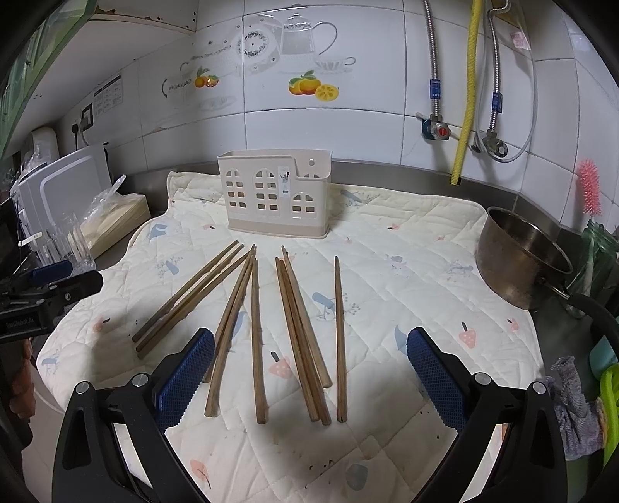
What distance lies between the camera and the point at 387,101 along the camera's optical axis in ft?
1.214

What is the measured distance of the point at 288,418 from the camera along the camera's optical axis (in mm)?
169

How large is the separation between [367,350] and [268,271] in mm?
178

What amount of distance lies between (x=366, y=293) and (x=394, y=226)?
0.206m

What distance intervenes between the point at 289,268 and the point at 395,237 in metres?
0.211

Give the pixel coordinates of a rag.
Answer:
(577, 406)

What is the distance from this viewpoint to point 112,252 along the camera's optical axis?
0.407m

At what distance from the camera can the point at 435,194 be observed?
43.3 centimetres

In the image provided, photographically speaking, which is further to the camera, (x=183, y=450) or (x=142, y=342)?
(x=142, y=342)

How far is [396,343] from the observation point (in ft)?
0.755

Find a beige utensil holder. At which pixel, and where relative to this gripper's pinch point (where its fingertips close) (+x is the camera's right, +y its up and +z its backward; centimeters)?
(274, 197), offset (-5.8, 14.5, -25.1)

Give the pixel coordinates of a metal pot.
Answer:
(522, 259)

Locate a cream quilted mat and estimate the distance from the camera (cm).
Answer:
(406, 279), 31.9 cm

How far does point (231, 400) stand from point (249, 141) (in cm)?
48.9

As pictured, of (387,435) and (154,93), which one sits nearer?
(387,435)

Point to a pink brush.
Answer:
[590,185]

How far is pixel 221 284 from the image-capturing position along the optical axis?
315mm

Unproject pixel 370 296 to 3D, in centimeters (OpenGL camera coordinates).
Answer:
(7.8, -4.2, -29.3)

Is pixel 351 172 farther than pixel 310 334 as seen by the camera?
Yes

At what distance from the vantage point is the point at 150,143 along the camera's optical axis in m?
0.488

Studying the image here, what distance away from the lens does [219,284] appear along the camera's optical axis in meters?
0.313

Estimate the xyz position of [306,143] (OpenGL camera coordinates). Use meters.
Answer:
(-0.004, 0.248, -0.452)
